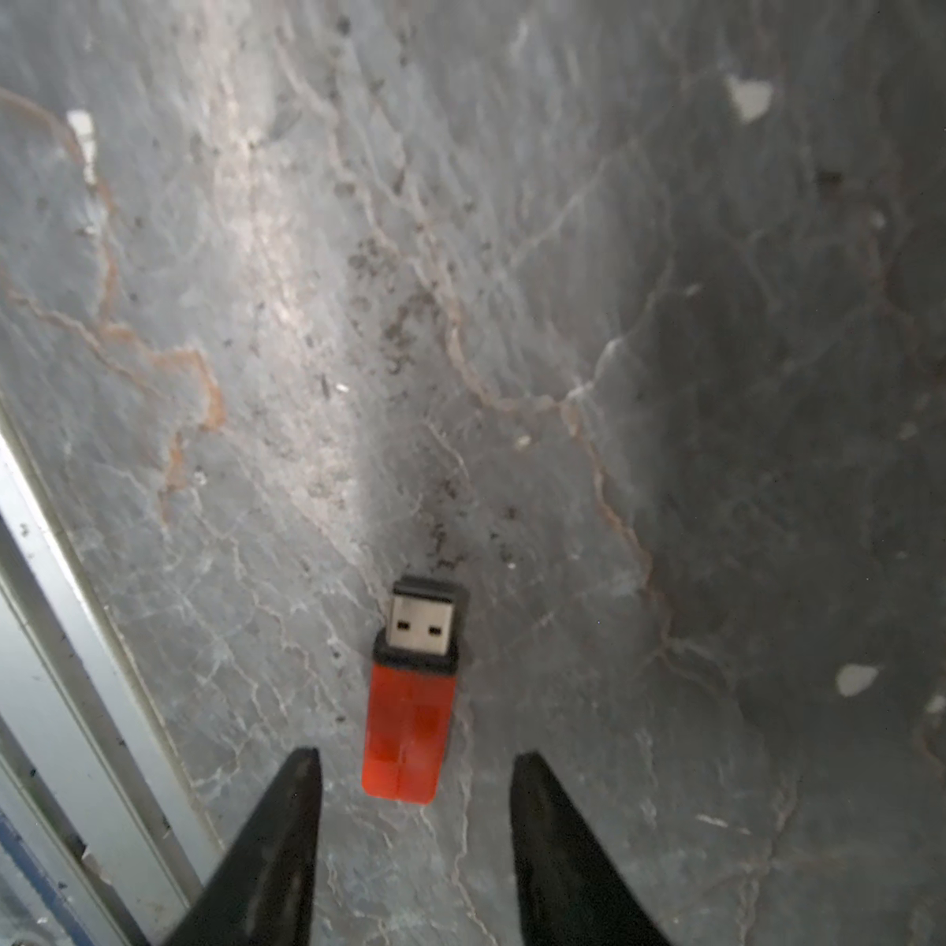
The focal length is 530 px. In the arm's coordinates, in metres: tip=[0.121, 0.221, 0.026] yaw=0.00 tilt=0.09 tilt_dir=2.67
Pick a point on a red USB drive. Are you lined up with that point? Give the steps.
Red USB drive: at (413, 712)
Going straight down, the gripper lands at: (435, 707)
Error right in the picture ≈ -0.005 m
Error up in the picture ≈ -0.002 m
Picture right, in the arm's axes = (cos(yaw), sin(yaw)) = (cos(0.00), sin(0.00)) = (1.000, 0.000)
Picture up, in the arm's axes = (-sin(yaw), cos(yaw)) = (0.000, 1.000)
Move = error right × picture right + error up × picture up = -0.005 × (1.000, 0.000) + (-0.002) × (0.000, 1.000) = (-0.005, -0.002) m
New position = tip + move = (0.121, 0.221) + (-0.005, -0.002) = (0.116, 0.219) m
Distance to move = √((-0.005)² + (-0.002)²) = 0.005 m
Lined up (within 0.02 m)? 0.005 < 0.02, so yes
